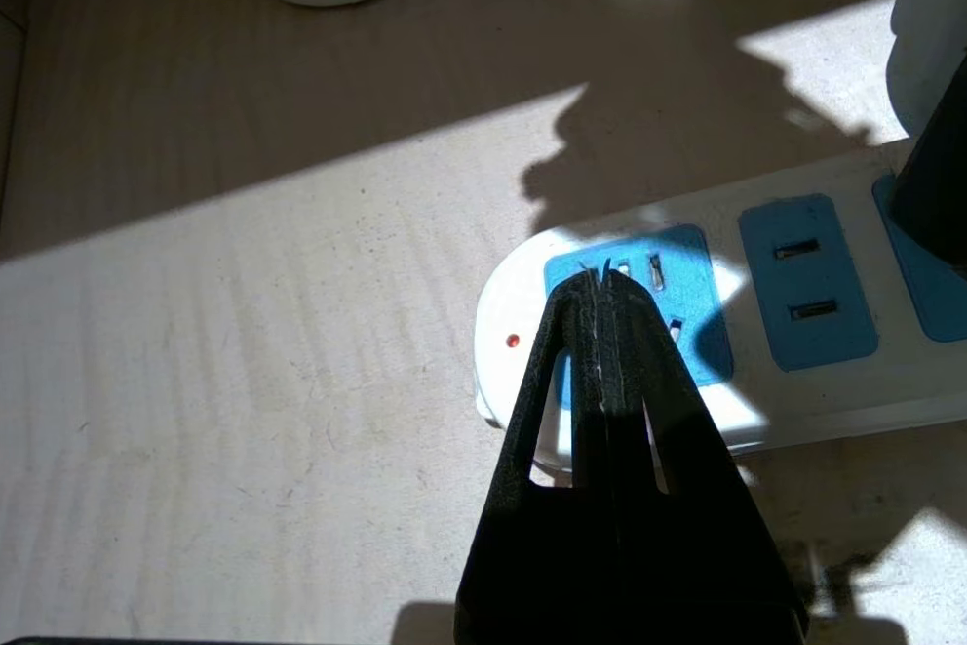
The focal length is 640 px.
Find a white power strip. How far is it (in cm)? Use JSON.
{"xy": [926, 382], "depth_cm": 10.6}
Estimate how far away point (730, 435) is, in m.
0.116
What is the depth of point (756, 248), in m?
0.123
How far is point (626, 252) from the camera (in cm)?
13.0
